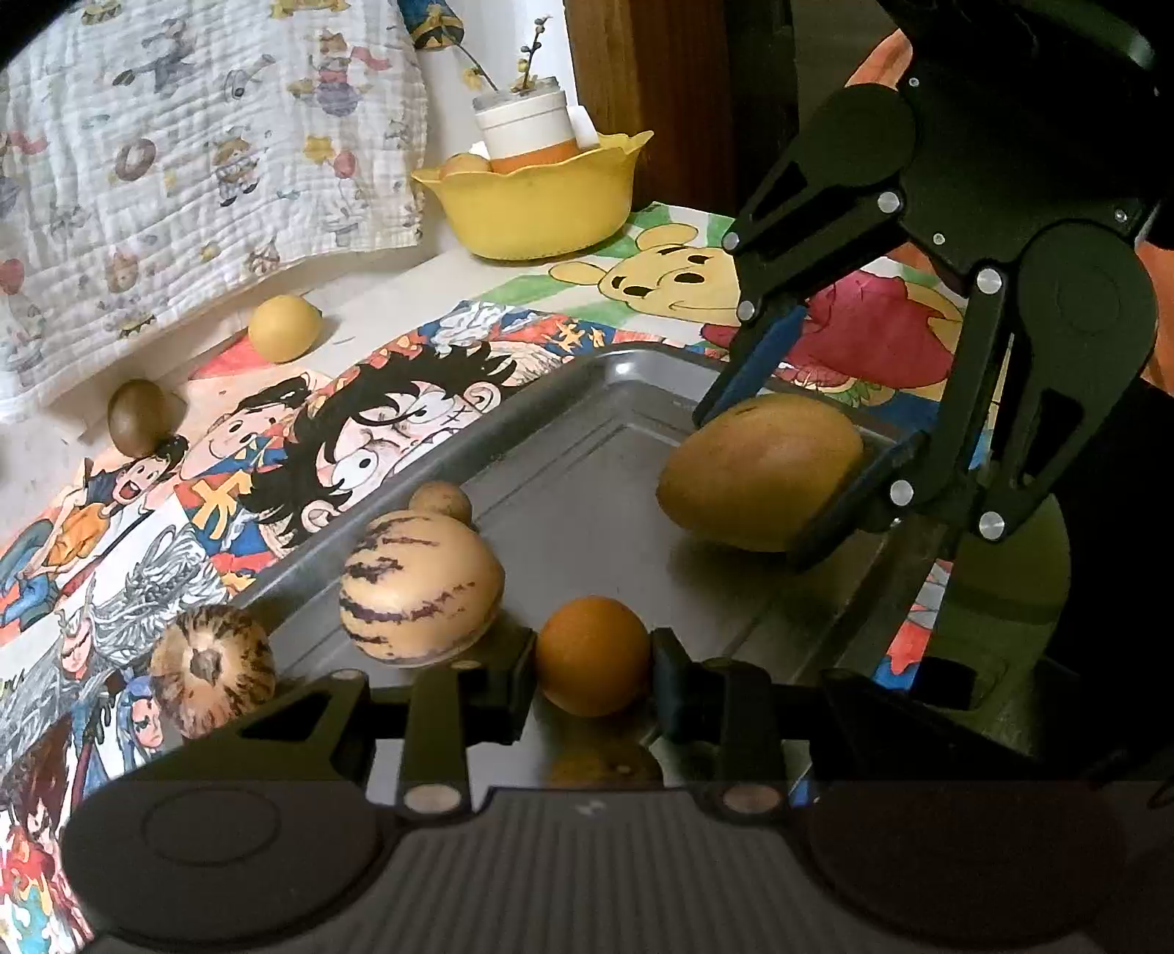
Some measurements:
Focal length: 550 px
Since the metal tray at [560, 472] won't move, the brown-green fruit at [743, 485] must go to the left in the image to meet it.
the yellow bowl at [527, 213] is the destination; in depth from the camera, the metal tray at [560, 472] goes farther
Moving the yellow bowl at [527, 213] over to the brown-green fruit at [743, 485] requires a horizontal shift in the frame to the right.
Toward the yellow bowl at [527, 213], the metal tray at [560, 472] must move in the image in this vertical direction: up.
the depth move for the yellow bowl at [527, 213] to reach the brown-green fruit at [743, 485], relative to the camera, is closer
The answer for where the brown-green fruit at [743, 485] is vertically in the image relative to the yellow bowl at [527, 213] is down.
